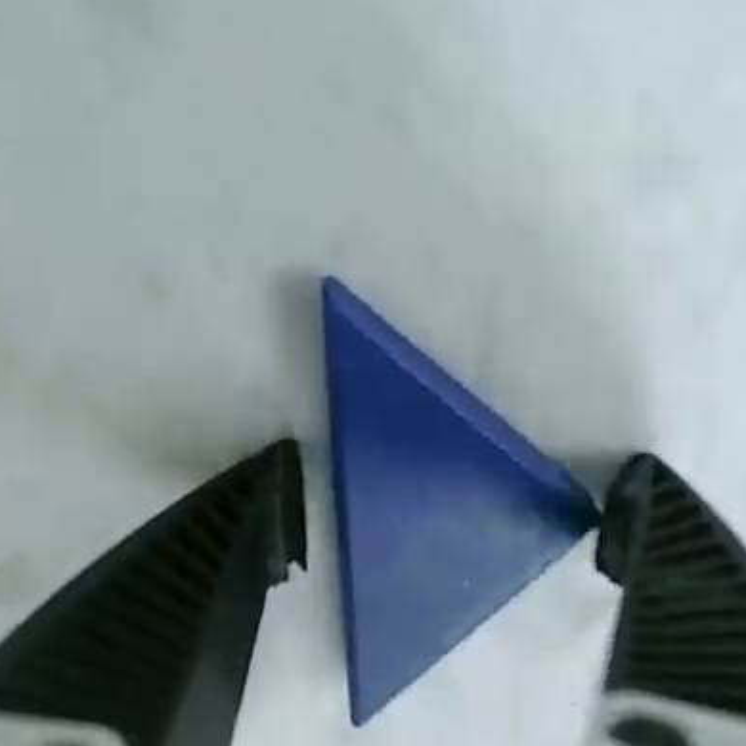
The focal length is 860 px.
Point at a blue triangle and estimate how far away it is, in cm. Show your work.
Location: (460, 511)
Endpoints: (336, 501), (577, 483)
Apparent size = √((577 - 336)² + (501 - 483)²) = 242 px
Real size ≈ 3.2 cm
Distance from the camera = focal length × real size / apparent size = 860 × 3.2 / 242 = 11.4 cm
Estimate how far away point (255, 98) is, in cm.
9.8
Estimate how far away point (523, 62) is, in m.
0.096
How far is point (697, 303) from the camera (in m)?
0.108
